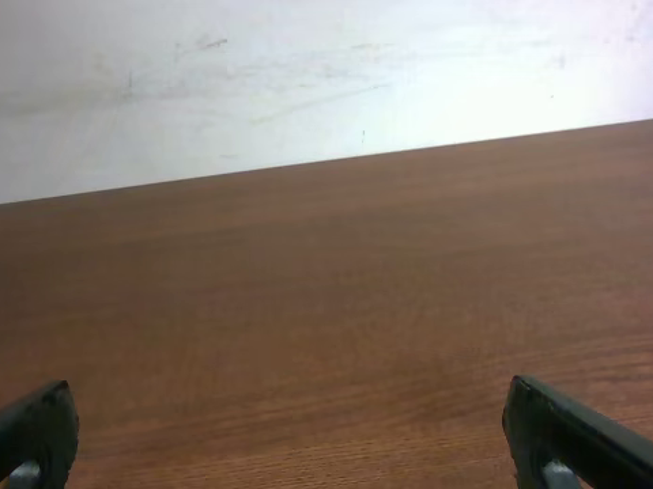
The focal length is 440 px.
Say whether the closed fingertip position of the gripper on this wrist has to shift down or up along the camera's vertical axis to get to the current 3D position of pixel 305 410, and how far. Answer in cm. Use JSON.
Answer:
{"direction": "down", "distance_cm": 7.6}

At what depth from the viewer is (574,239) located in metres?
0.436

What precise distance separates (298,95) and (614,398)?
1.527 ft

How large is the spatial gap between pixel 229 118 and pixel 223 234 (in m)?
0.183

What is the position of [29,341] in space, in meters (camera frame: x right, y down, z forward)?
(-0.253, 0.083, 0.355)

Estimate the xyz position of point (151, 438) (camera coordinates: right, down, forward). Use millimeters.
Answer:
(-113, 125, 277)

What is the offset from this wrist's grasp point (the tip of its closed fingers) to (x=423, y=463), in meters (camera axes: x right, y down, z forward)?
(0.064, 0.093, 0.162)

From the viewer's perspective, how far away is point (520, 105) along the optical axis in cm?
63.8

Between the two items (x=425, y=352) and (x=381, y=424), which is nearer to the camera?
(x=381, y=424)

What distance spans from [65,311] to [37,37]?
0.339m

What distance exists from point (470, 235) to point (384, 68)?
0.263 metres

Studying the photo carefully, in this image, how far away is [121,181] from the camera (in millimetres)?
598

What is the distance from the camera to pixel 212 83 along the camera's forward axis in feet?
1.810

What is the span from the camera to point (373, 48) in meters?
0.564

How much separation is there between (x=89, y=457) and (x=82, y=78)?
452 millimetres

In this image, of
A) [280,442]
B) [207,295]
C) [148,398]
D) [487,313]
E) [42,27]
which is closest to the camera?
[280,442]

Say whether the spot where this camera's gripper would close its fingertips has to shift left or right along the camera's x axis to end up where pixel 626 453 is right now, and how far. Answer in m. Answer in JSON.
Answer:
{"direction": "right", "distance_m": 0.051}

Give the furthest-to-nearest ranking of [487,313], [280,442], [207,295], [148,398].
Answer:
[207,295] > [487,313] > [148,398] > [280,442]

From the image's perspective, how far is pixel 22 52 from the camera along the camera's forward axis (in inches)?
19.51

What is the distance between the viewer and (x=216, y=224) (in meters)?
0.501

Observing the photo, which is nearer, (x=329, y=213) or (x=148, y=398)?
(x=148, y=398)

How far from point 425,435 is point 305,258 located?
0.208 meters

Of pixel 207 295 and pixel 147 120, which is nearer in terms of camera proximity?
pixel 207 295

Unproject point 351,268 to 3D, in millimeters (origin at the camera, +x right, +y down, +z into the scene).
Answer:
(23, 22, 418)

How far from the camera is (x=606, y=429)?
0.236ft

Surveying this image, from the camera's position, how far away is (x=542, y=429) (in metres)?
0.085

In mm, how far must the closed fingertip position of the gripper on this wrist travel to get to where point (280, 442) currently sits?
198
